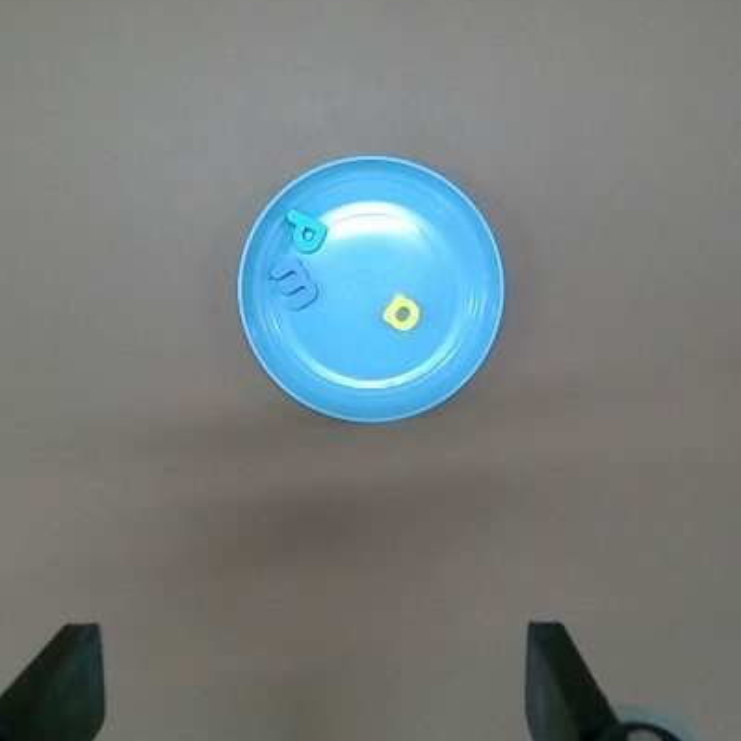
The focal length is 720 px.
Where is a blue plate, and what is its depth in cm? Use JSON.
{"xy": [370, 283], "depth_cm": 55.1}
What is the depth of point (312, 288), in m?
0.548
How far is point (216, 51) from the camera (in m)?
0.528
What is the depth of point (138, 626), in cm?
59.1
